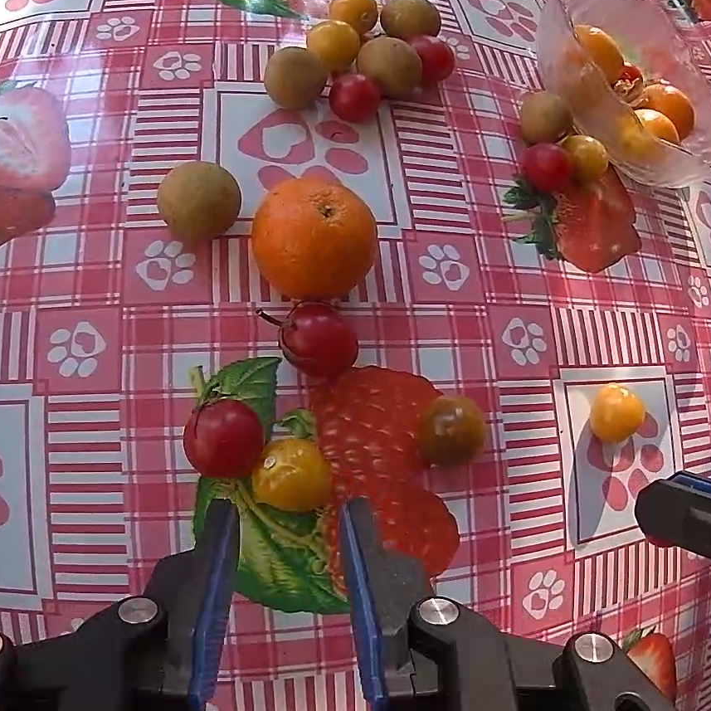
Q: I'm curious, which is larger in real life, the orange seen at <314, 232> or the yellow cherry tomato seen at <290, 479>?
A: orange
Q: The brown round fruit seen at <198, 202>: which way does the orange seen at <314, 232> have to move to get there, right or left?
A: left
Q: vertically in the picture, does the brown round fruit seen at <198, 202> go down or up to reach the yellow cherry tomato seen at <290, 479>?
A: down
Q: With the yellow cherry tomato seen at <290, 479> as the reference, is the orange seen at <314, 232> down or up on screen?
A: up
